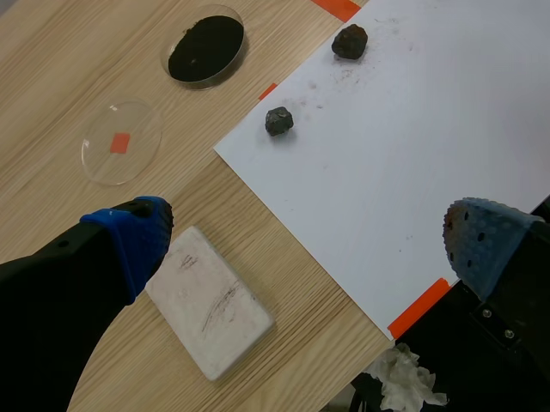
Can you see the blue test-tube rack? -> no
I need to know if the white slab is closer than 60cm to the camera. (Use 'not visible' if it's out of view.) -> yes
